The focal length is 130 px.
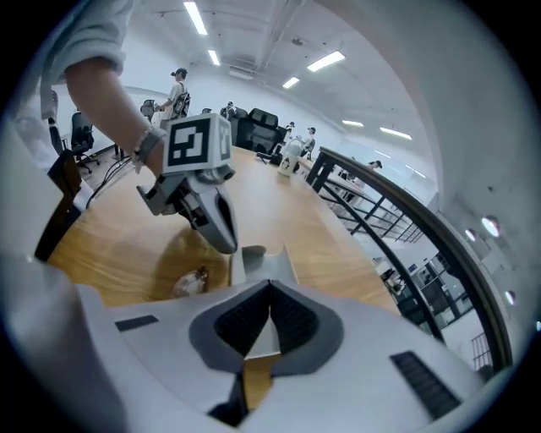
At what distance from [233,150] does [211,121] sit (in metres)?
0.793

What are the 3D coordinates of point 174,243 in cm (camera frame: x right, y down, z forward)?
(-16.9, 4.7, 18.5)

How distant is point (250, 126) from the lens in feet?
4.081

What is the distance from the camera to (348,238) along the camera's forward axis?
1.446ft

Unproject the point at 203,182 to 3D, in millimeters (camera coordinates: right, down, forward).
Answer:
(-87, -43, 145)

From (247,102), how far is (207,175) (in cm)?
594.3

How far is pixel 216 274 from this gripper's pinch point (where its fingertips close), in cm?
11.5

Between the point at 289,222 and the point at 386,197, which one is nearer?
the point at 289,222

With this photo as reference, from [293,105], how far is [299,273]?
637.3cm

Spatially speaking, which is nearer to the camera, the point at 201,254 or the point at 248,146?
the point at 201,254

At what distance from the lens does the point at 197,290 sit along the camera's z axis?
14.3cm

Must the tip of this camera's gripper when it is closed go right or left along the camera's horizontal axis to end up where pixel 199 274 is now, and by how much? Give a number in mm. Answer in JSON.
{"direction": "left", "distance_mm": 96}

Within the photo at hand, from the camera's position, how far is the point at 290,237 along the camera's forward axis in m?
0.322

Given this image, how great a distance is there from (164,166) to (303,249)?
0.308m

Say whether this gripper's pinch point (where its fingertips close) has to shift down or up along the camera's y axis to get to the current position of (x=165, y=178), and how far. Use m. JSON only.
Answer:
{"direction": "up", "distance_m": 0.098}

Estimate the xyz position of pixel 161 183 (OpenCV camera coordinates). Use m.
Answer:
(-0.133, -0.039, 0.122)

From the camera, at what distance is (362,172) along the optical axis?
0.574 metres

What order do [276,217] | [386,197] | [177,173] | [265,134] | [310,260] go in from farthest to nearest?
[265,134]
[386,197]
[276,217]
[310,260]
[177,173]

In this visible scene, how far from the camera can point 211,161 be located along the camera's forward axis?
0.120 m

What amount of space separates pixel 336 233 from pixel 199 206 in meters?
0.435

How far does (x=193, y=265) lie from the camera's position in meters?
0.174

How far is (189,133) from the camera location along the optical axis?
0.111 m

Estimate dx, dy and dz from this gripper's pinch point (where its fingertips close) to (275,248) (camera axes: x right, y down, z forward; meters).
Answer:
(0.015, 0.018, 0.168)

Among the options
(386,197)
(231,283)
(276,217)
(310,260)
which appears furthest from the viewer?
(386,197)

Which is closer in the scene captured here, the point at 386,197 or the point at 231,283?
the point at 231,283

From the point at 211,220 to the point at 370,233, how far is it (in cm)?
66.4

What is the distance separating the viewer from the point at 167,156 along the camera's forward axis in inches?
4.44
